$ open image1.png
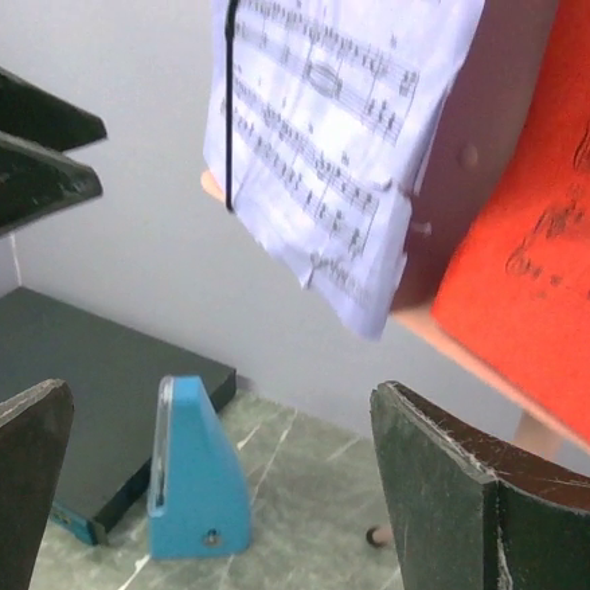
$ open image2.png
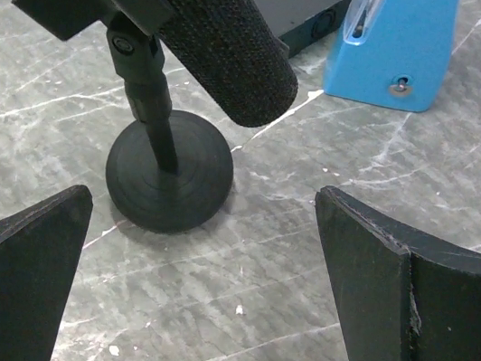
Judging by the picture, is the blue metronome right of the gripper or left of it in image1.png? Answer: Left
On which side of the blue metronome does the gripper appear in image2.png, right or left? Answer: Left
